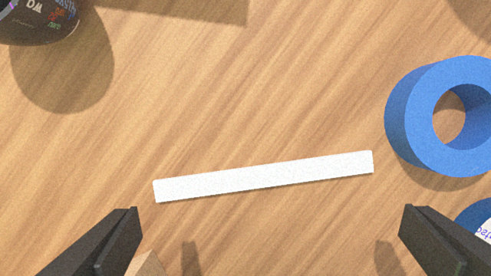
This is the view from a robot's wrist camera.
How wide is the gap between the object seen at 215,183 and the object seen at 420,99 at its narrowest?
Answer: 12 mm
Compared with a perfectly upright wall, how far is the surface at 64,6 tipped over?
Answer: 8 deg
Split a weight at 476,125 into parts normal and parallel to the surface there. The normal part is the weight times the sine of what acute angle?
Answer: 0 deg
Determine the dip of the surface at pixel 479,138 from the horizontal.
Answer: 90 deg
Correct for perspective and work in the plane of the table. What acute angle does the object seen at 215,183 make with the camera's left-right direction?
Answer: 8 deg
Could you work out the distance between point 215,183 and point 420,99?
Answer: 110 mm
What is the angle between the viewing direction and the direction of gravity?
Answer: 5 deg
